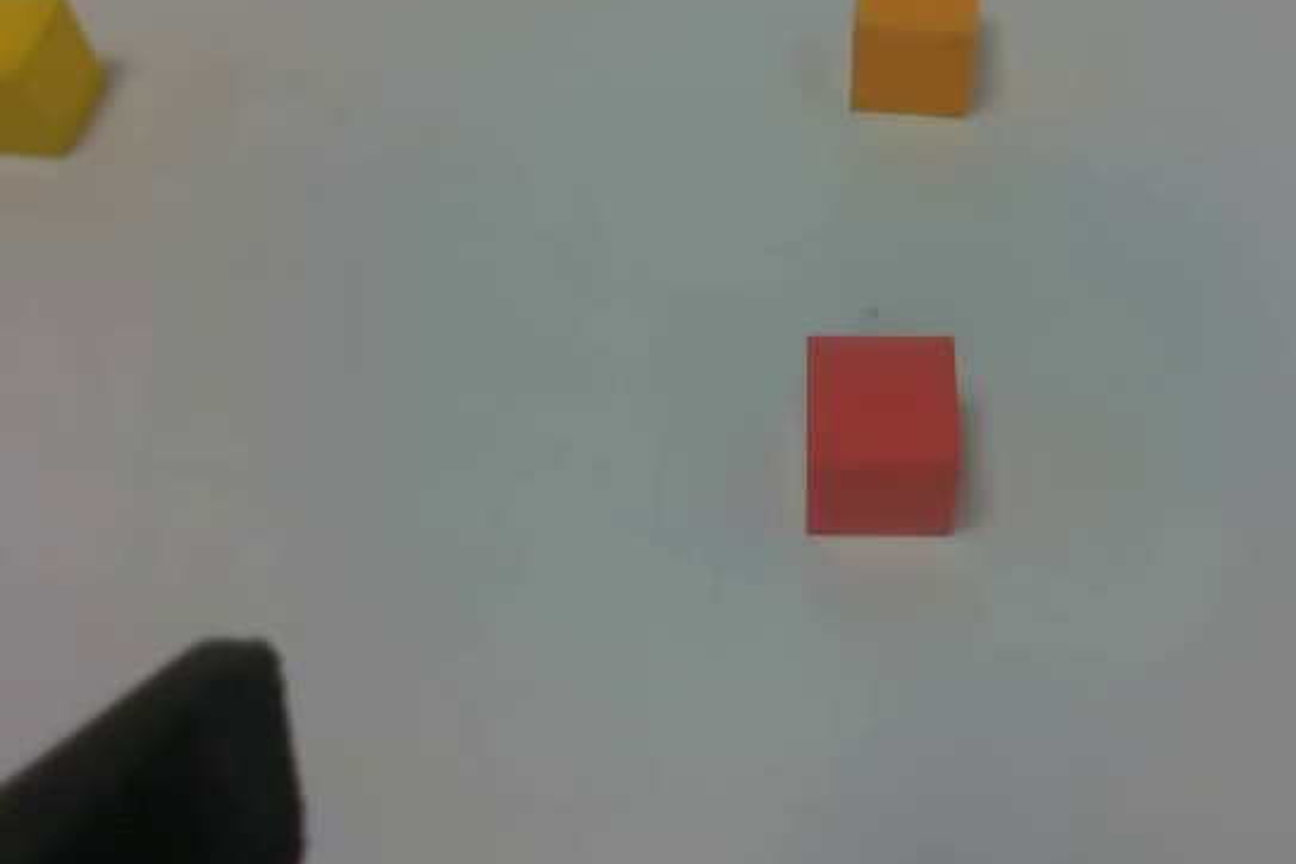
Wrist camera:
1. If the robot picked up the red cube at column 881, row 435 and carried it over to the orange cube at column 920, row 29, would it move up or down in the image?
up
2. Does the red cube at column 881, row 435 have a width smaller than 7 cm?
yep
